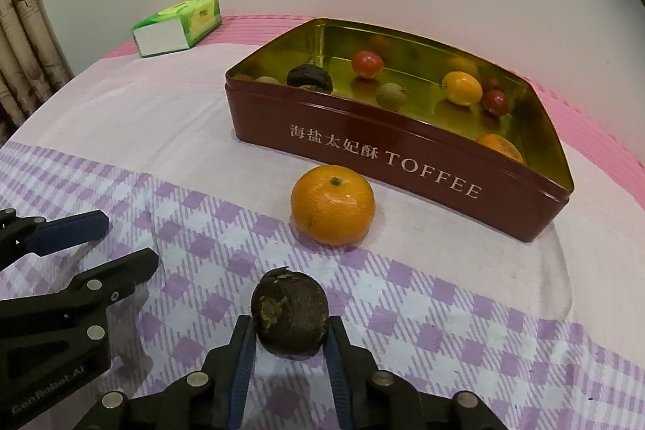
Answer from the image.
**Shove the dark wrinkled fruit seen at [289, 301] toward the yellow fruit seen at [459, 86]: does it go right or left in this picture?**
right

**If the dark wrinkled fruit seen at [289, 301] and the yellow fruit seen at [459, 86] were towed in a line straight toward the camera, would the dark wrinkled fruit seen at [289, 301] be in front?**
yes

**If I'm looking into the lens and want the dark wrinkled fruit seen at [289, 301] moved next to the yellow fruit seen at [459, 86], do I move it to my right or left?**
left

**Which direction should the dark wrinkled fruit seen at [289, 301] be pushed, away from the camera or toward the camera, so it ends up the same distance from the lens as the glossy red tomato seen at [366, 63]?**
away from the camera

**Suppose the image is mirrored top-to-bottom; is the glossy red tomato seen at [366, 63] then positioned higher in it than the dark wrinkled fruit seen at [289, 301]?**
no

